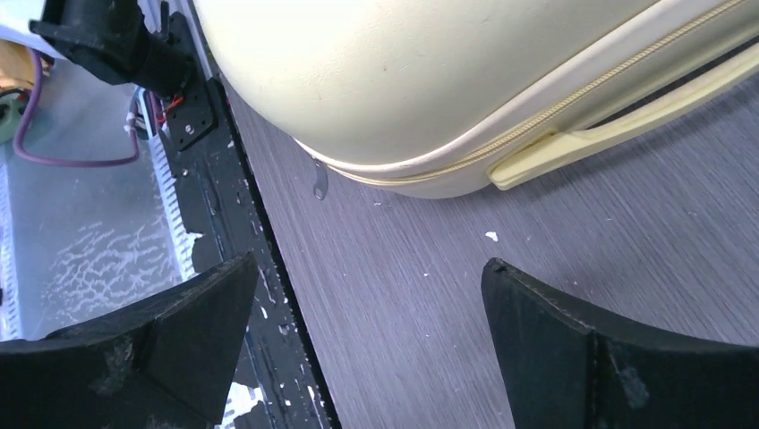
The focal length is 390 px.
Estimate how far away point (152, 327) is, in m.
0.08
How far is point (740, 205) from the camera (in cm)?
24.3
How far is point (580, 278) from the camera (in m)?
0.28
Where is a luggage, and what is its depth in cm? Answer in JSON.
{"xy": [441, 97], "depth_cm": 15.5}
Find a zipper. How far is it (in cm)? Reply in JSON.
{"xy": [546, 115], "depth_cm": 18.5}
